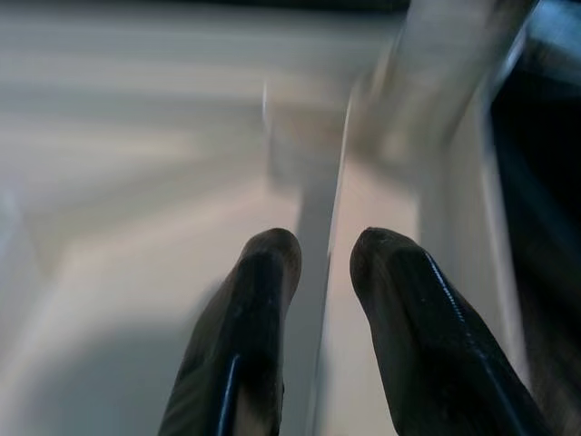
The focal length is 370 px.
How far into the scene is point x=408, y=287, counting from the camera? 69 mm
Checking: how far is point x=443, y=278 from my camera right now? 71 mm
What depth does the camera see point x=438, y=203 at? 158 mm
